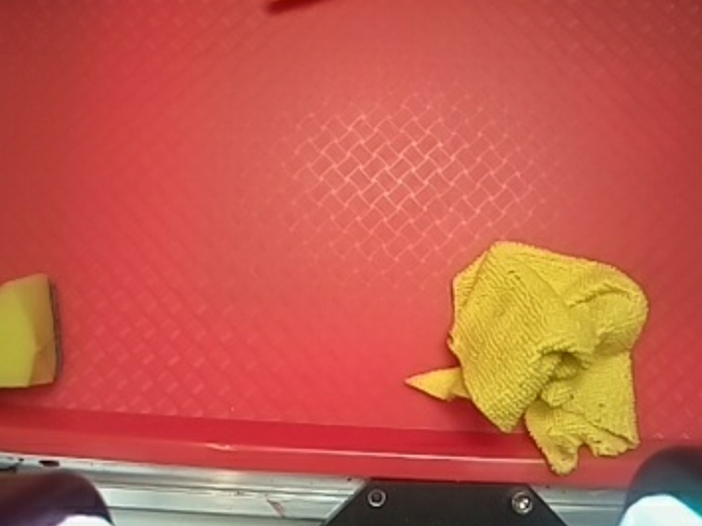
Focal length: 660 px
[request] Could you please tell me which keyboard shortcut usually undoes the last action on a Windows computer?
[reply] Ctrl+Z
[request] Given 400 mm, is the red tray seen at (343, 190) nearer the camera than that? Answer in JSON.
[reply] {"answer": true}
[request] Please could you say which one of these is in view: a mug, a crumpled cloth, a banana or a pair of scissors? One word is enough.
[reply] Cloth
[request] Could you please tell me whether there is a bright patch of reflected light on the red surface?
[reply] Yes, light is reflecting off the textured red surface near the upper middle.
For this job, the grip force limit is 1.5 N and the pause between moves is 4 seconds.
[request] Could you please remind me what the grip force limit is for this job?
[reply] The grip force limit is 1.5 N.
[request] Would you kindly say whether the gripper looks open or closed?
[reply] It looks open.
